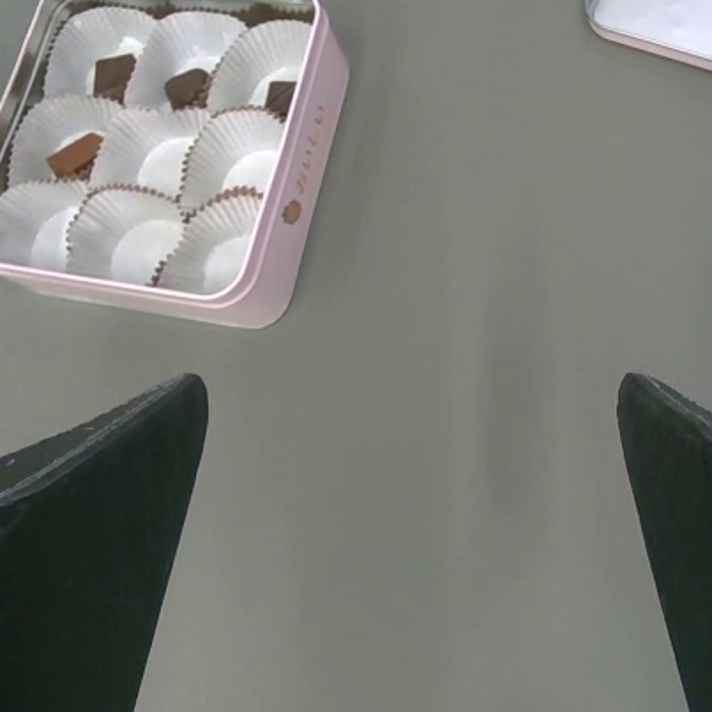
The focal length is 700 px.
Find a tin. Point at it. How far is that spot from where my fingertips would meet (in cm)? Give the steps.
Where the fingertips would meet: pixel (410, 388), depth ≈ 14.9 cm
Tin: pixel (295, 129), depth ≈ 35.8 cm
Ahead = object depth - fingertip depth = 35.8 - 14.9 = 20.9 cm
Right of the fingertips ≈ -6.4 cm
Down from the fingertips ≈ -10.5 cm
Distance = √(ahead² + right² + down²) = √(20.9² + (-6.4)² + (-10.5)²) = 24.2 cm
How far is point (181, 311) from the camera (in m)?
0.364
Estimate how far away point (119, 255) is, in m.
0.399
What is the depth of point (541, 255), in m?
0.361
